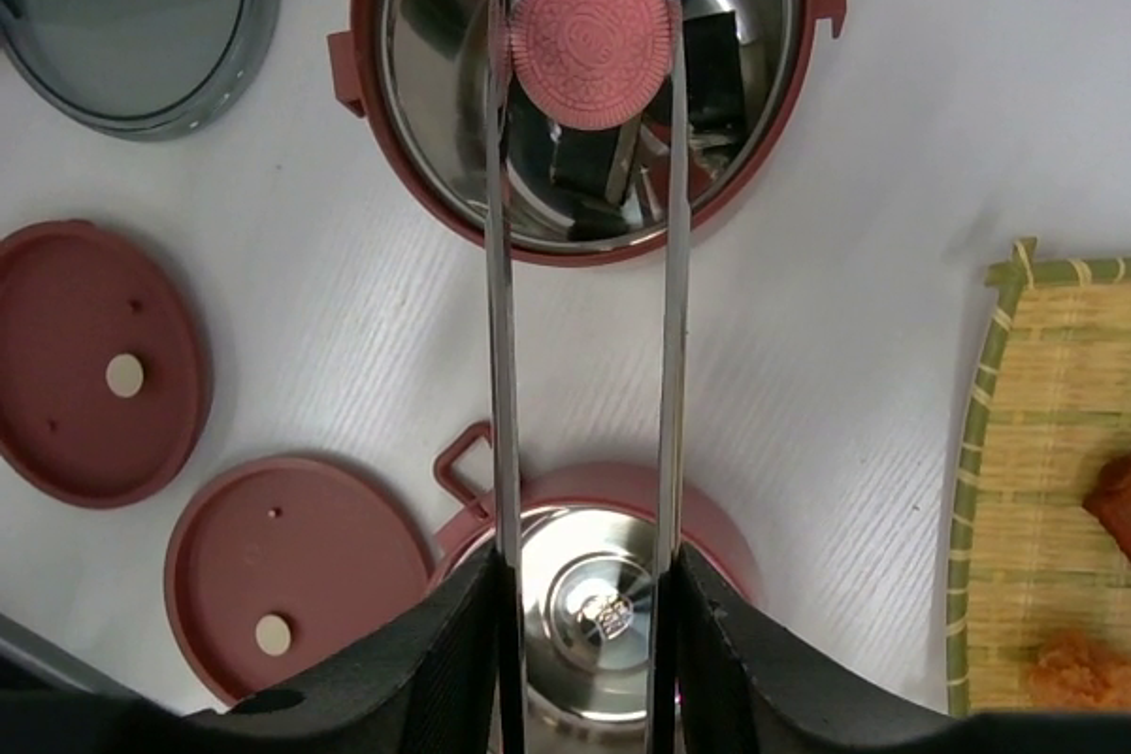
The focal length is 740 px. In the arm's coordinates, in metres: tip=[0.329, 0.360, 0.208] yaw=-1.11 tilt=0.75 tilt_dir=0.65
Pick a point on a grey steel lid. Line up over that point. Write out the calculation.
Grey steel lid: at (140, 65)
Going straight down, the gripper lands at: (661, 435)
Offset right in the image ≈ -0.239 m
Offset up in the image ≈ 0.166 m
Image right, in the arm's axes = (cos(yaw), sin(yaw)) = (cos(-1.11), sin(-1.11)) = (0.445, -0.896)
Image up, in the arm's axes = (-sin(yaw), cos(yaw)) = (0.896, 0.445)
Move = offset right * image right + offset up * image up = -0.239 * (0.445, -0.896) + 0.166 * (0.896, 0.445) = (0.042, 0.288) m
Target = tip + move = (0.329, 0.360) + (0.042, 0.288) = (0.371, 0.648) m
Length of the move = sqrt(0.042^2 + 0.288^2) = 0.291 m
Already lined up (within 0.02 m)? 0.291 >= 0.02, so no
